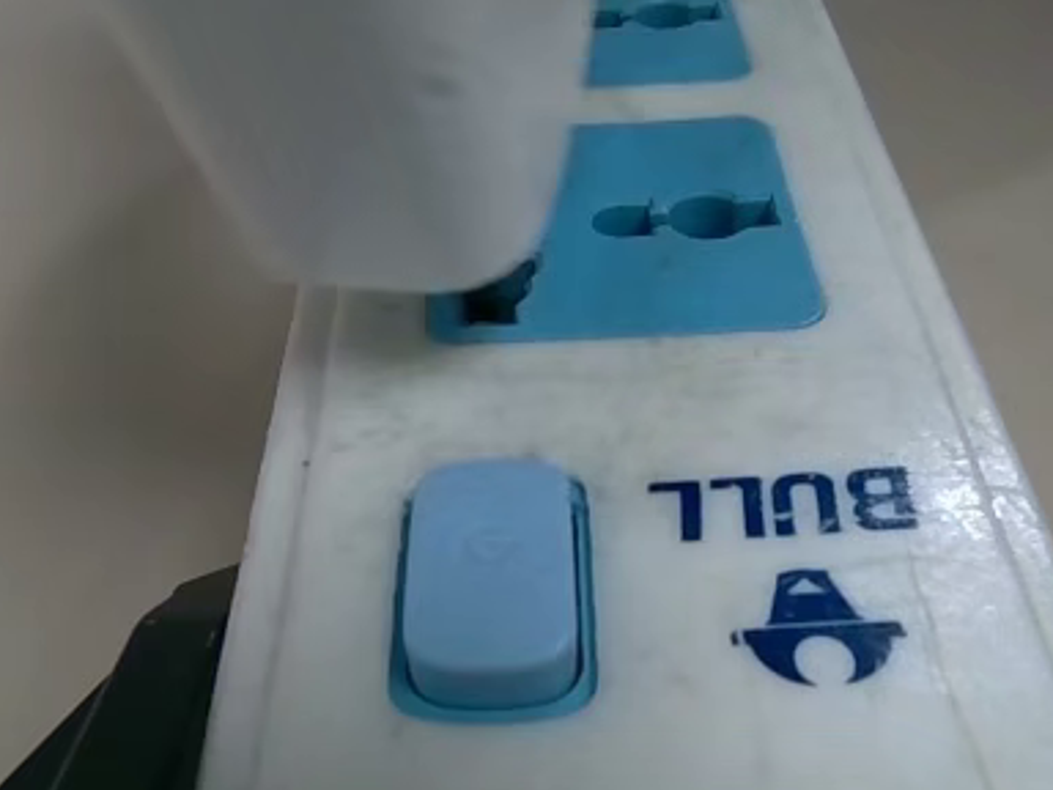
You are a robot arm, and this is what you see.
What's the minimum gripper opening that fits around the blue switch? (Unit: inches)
0.5
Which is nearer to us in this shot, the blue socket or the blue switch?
blue switch
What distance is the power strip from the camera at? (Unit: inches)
2.7
